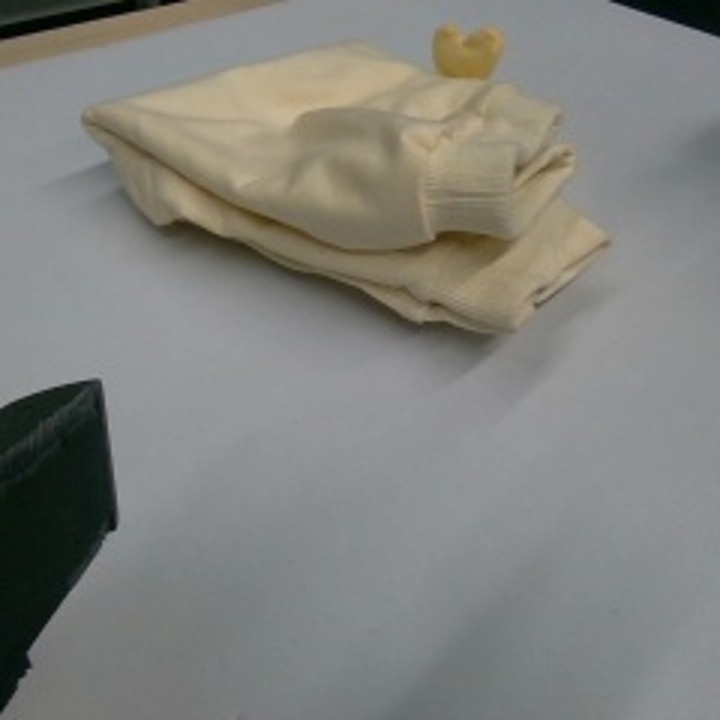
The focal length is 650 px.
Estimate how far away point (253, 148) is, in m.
0.28
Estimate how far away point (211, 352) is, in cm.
24.0
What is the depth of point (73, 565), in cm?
7.6
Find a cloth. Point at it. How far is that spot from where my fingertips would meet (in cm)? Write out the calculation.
Where the fingertips would meet: at (427, 403), depth ≈ 11.4 cm
Cloth: at (373, 169), depth ≈ 21.7 cm
Ahead = object depth − fingertip depth = 21.7 − 11.4 = 10.3 cm
Right of the fingertips ≈ -0.9 cm
Down from the fingertips ≈ -7.1 cm
Total distance = √(ahead² + right² + down²) = √(10.3² + (-0.9)² + (-7.1)²) = 12.5 cm
